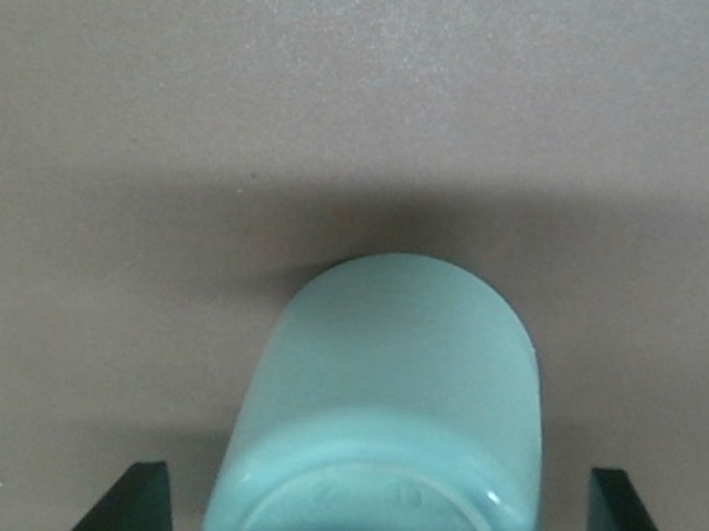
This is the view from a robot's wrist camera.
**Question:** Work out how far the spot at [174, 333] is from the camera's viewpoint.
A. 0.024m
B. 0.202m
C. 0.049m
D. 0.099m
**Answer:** B.

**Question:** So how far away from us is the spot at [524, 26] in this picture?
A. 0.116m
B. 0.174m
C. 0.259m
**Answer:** B.

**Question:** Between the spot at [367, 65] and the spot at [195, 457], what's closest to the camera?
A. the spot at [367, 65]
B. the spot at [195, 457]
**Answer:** A.

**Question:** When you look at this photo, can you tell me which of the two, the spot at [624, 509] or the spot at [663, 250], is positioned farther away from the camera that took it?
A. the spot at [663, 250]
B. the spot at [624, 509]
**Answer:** A.

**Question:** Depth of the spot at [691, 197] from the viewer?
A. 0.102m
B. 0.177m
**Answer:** B.

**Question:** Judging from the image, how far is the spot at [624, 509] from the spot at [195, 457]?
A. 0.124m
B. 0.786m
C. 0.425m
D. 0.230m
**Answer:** A.

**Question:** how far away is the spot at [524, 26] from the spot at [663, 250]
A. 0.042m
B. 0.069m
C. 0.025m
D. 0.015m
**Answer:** B.

